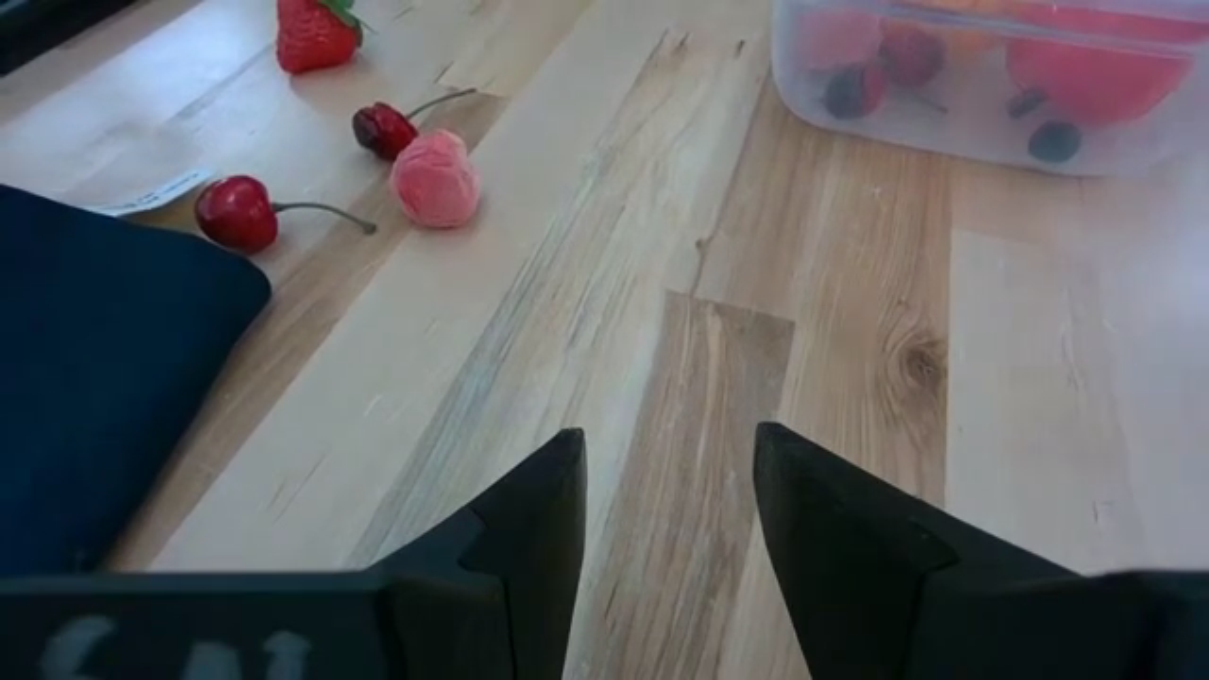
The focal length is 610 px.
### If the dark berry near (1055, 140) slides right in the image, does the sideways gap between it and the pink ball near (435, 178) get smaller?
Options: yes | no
no

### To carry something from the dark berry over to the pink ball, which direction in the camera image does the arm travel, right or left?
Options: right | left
left

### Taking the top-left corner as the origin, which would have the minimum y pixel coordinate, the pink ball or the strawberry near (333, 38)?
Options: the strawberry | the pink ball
the strawberry

